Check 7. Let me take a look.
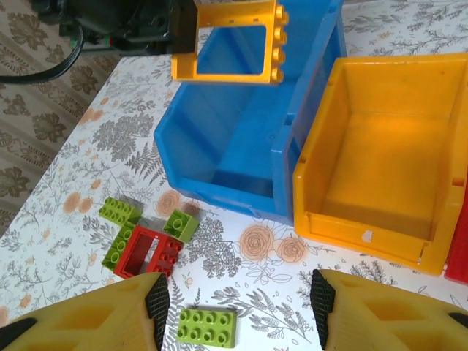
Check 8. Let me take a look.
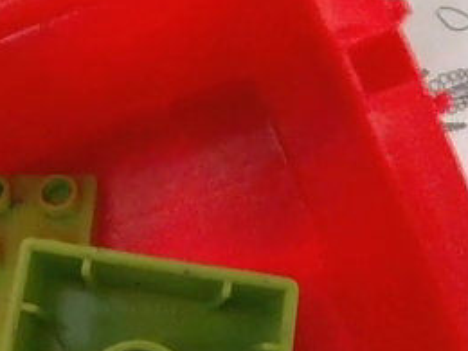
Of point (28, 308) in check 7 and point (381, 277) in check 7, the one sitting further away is point (28, 308) in check 7.
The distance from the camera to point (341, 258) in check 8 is 15.1 centimetres.
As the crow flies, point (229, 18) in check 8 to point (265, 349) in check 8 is 6.5 centimetres.
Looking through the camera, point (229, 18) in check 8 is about 12.5 centimetres away.
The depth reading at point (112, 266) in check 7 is 36.6 centimetres.
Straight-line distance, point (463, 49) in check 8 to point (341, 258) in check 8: 6.2 centimetres.
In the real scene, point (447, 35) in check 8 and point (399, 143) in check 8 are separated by 9.1 centimetres, point to point.
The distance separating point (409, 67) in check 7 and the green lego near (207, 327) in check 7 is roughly 31.7 centimetres.
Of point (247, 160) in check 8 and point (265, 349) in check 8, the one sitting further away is point (247, 160) in check 8.
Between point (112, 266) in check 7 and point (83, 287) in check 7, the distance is 7.5 centimetres.
